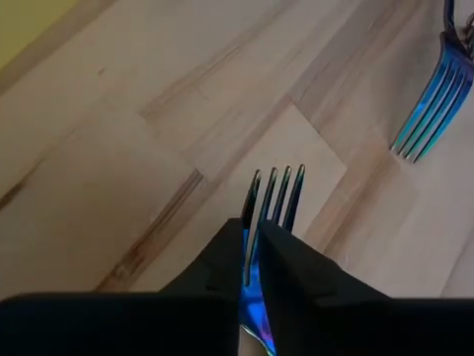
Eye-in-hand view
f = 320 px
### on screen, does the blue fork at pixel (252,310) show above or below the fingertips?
below

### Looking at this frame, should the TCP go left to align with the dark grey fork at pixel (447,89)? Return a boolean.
false

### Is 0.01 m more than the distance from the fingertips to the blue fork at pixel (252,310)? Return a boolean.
false

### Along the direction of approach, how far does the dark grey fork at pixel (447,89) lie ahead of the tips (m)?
0.065 m

